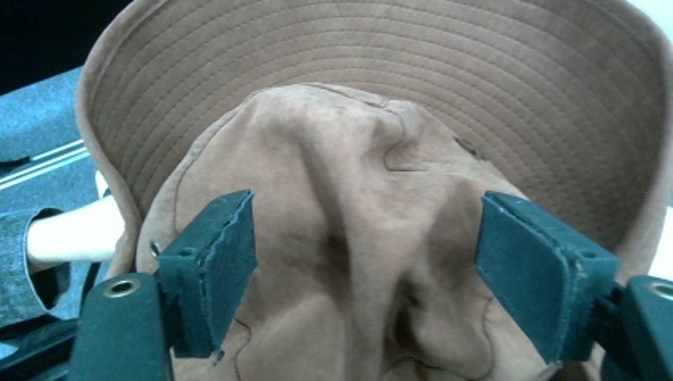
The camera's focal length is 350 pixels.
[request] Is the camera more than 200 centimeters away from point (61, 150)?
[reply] No
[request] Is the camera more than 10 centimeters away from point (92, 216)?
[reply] Yes
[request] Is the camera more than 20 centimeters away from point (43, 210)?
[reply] Yes
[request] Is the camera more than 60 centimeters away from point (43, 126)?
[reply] Yes
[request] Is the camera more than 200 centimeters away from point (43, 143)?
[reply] No
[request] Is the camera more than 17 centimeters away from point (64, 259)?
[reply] Yes
